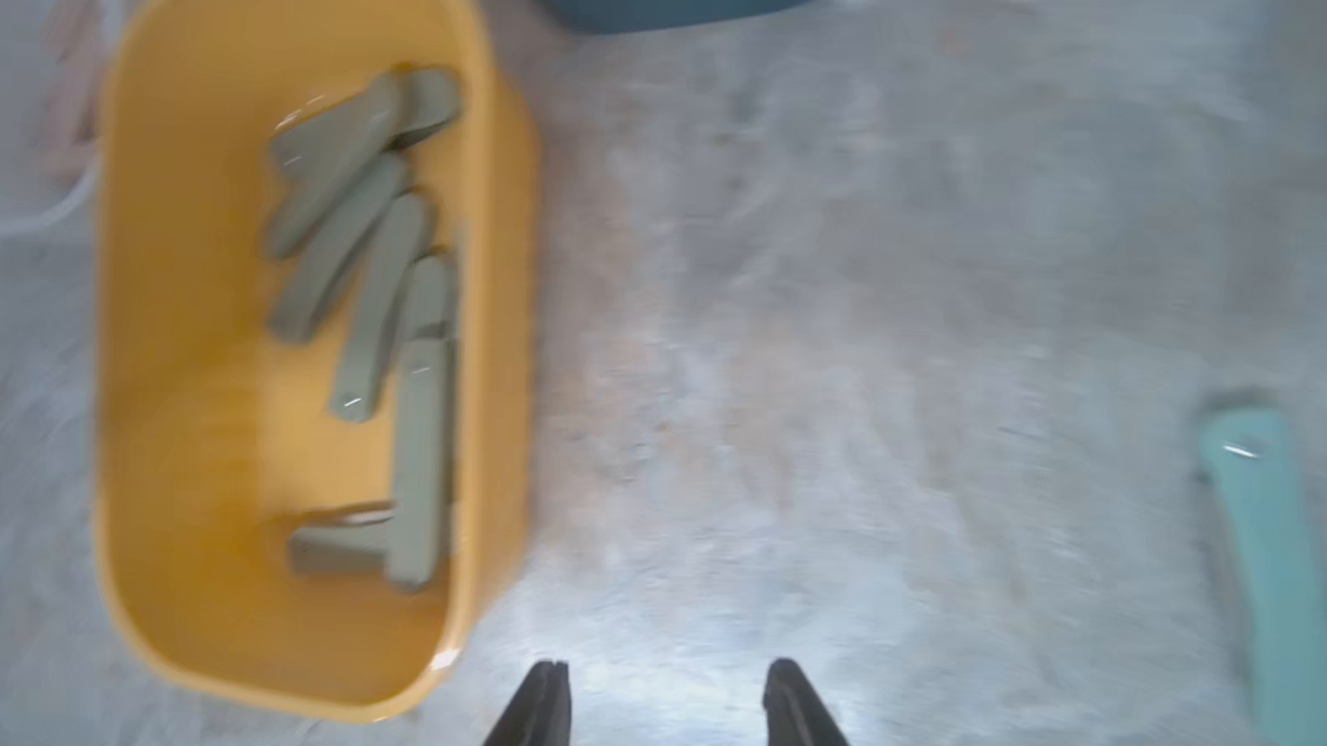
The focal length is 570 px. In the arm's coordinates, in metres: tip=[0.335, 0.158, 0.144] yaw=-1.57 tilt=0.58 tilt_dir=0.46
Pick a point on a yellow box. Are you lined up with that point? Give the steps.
Yellow box: at (268, 34)
Spot straight below the gripper: (763, 509)
Gap right in the picture: about -0.199 m
Gap up in the picture: about 0.181 m
Picture right, in the arm's axes = (cos(yaw), sin(yaw)) = (cos(-1.57), sin(-1.57)) = (0.001, -1.000)
Picture up, in the arm's axes = (-sin(yaw), cos(yaw)) = (1.000, 0.001)
Move = gap right * picture right + gap up * picture up = -0.199 * (0.001, -1.000) + 0.181 * (1.000, 0.001) = (0.181, 0.199) m
Goal = tip + move = (0.335, 0.158) + (0.181, 0.199) = (0.516, 0.357) m
Length of the move = sqrt(0.181^2 + 0.199^2) = 0.269 m
Lined up (within 0.02 m)? 0.269 >= 0.02, so no
